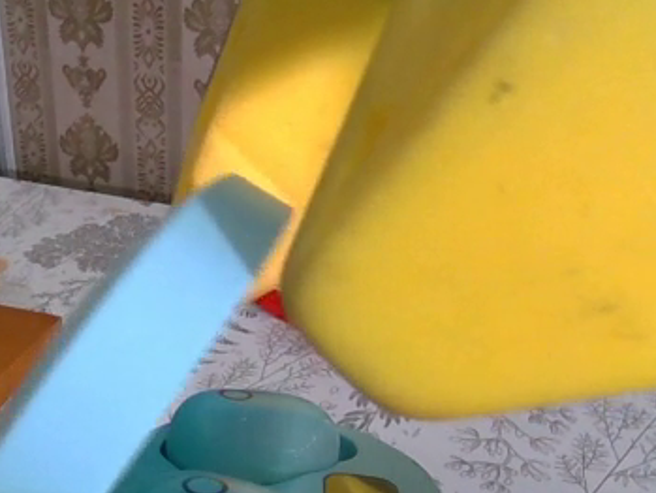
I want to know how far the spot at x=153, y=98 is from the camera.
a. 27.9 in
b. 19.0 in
a
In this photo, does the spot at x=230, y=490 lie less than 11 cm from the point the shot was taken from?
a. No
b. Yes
b
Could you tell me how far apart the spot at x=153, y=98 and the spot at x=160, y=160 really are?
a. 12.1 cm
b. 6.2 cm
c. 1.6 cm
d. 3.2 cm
b
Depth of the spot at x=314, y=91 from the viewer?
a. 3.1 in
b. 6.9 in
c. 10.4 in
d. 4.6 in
d
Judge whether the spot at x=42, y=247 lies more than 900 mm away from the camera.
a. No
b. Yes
a
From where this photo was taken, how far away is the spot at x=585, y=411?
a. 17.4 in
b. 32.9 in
a
